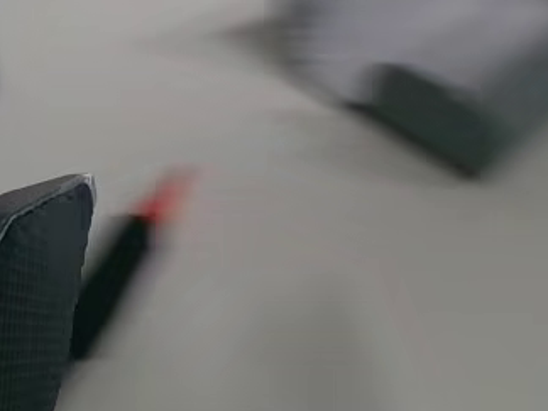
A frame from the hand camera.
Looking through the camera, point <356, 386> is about 171 mm away.
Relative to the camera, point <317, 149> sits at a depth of 241 mm.
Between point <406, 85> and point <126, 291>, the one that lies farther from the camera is point <406, 85>.
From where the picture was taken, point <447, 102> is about 226 mm away.
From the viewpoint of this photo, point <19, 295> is 74 mm away.
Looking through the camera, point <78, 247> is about 95 mm away.
